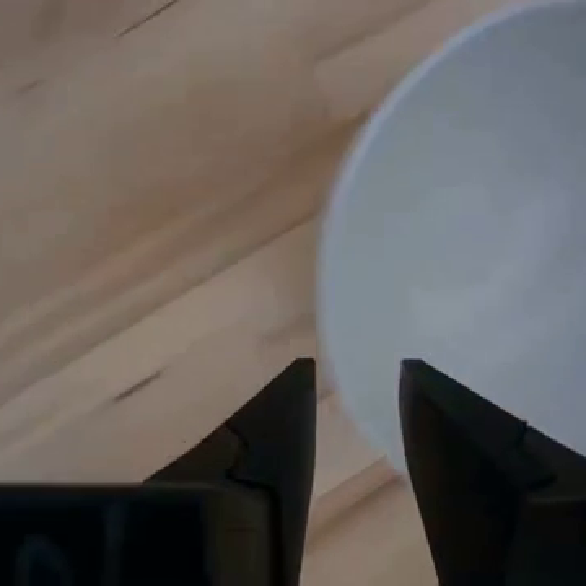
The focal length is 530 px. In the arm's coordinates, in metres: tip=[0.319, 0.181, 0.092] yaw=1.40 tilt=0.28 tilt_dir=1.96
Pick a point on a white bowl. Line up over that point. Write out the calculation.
White bowl: pixel (552, 214)
Going straight down, the gripper lands at: (284, 297)
Offset right in the image ≈ 0.103 m
Offset up in the image ≈ 0.031 m
Image right, in the arm's axes = (cos(yaw), sin(yaw)) = (cos(1.40), sin(1.40)) = (0.170, 0.985)
Image up, in the arm's axes = (-sin(yaw), cos(yaw)) = (-0.985, 0.170)
Move = offset right * image right + offset up * image up = 0.103 * (0.170, 0.985) + 0.031 * (-0.985, 0.170) = (-0.013, 0.107) m
Target = tip + move = (0.319, 0.181) + (-0.013, 0.107) = (0.306, 0.288) m
Distance to move = sqrt((-0.013)^2 + 0.107^2) = 0.108 m
Lined up already (within 0.02 m)? 0.108 >= 0.02, so no
